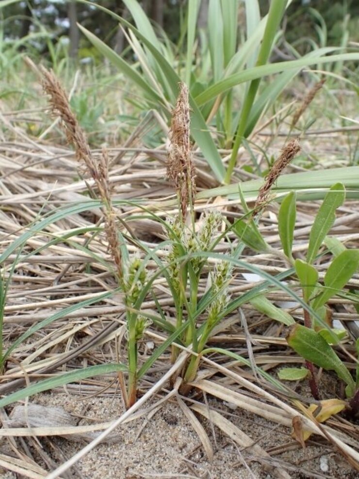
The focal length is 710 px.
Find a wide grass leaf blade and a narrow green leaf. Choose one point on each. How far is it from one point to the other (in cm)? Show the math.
Wide grass leaf blade: pixel (195, 117), depth: about 33.4 cm
Narrow green leaf: pixel (121, 64), depth: about 35.8 cm
Difference across the image: about 4.8 cm
Depth difference = 35.8 - 33.4 = 2.4 cm
Total distance = sqrt(difference across the image^2 + depth difference^2) = sqrt(4.8^2 + 2.4^2) = 5.4 cm
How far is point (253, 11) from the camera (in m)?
0.391
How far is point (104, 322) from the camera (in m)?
0.279
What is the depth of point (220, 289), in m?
0.234
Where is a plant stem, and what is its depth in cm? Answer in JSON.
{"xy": [310, 364], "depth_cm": 24.7}
